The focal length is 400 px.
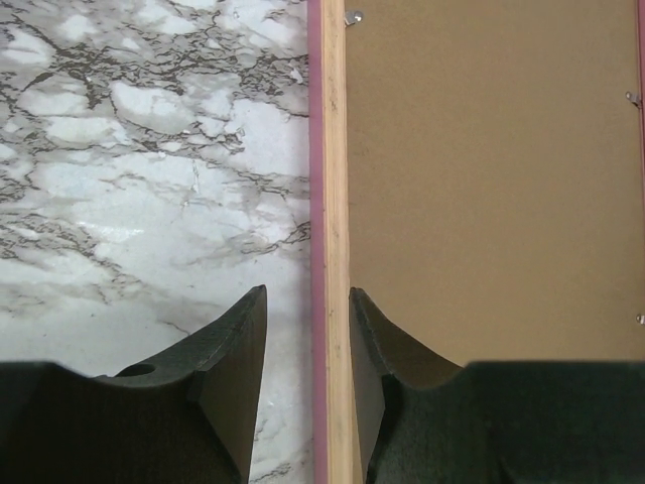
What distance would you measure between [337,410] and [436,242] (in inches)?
4.77

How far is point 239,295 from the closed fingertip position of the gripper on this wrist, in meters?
0.08

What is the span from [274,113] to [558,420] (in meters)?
0.22

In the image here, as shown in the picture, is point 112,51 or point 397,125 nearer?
point 112,51

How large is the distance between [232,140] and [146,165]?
46 millimetres

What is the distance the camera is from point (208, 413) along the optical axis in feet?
0.24

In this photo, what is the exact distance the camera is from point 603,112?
33.4 cm

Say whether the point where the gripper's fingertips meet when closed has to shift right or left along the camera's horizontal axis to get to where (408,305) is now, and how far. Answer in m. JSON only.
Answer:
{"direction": "right", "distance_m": 0.058}

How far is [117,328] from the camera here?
7.47 inches

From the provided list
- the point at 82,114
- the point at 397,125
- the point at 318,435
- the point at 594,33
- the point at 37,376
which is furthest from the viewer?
the point at 594,33

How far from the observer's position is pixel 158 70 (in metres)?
0.20

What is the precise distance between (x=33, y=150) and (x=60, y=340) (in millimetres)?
88

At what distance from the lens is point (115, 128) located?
0.19 metres

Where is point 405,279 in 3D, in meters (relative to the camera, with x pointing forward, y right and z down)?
(0.246, 0.049, 0.020)

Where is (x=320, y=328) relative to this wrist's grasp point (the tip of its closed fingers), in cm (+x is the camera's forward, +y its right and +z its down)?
(7.0, 0.4, 2.6)

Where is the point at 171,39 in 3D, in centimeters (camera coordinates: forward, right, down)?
(20.5, -8.1, -10.9)

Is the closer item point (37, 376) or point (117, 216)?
point (37, 376)

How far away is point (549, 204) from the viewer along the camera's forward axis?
0.991 ft

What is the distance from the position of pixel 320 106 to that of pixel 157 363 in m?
0.18

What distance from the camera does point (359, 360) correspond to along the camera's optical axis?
10.4 centimetres

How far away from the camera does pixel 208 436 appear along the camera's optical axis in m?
0.07

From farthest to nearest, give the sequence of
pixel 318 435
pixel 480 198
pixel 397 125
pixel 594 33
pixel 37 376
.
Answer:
pixel 594 33, pixel 480 198, pixel 397 125, pixel 318 435, pixel 37 376

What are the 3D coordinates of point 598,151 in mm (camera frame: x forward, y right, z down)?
(329, 230, -80)

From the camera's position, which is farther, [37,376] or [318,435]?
[318,435]

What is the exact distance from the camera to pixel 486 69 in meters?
0.28

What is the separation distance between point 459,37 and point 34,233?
0.28 metres

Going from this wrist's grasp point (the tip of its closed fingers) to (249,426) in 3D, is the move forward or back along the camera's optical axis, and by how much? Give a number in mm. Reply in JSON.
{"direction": "back", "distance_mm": 35}
